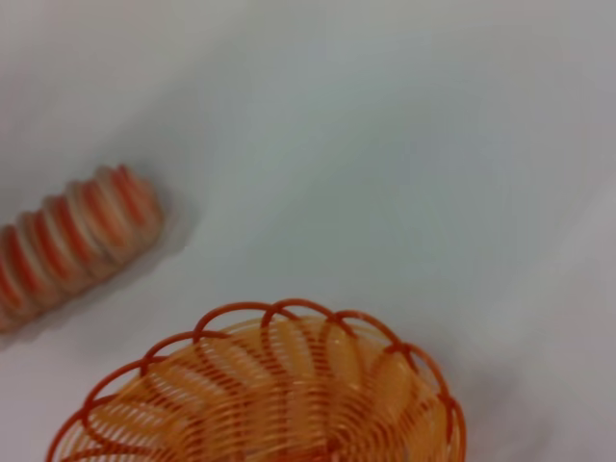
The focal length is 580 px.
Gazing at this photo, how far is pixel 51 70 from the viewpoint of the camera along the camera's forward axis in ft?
1.57

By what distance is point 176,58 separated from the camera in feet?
1.45

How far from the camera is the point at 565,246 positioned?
28.6 centimetres

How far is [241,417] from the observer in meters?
0.28

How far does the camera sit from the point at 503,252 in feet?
0.96

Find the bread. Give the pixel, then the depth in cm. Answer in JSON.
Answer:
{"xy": [67, 242], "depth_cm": 34.4}

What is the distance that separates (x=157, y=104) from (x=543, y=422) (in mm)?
321

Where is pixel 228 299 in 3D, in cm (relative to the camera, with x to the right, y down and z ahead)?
(-4.8, 3.8, 32.7)

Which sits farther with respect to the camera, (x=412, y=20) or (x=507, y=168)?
(x=412, y=20)

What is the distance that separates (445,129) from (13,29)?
411mm

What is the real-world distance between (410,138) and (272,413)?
17.4 centimetres

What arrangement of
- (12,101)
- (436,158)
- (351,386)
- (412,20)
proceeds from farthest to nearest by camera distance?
(12,101), (412,20), (436,158), (351,386)

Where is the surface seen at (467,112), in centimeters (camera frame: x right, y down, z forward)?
(8.9, -7.0, 34.1)

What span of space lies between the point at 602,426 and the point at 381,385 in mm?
93

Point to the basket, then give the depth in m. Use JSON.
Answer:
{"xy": [280, 386], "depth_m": 0.281}

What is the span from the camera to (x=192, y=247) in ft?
1.15

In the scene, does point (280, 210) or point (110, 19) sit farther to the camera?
point (110, 19)

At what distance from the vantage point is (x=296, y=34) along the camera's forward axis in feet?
1.36

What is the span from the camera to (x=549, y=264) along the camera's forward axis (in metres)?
0.28
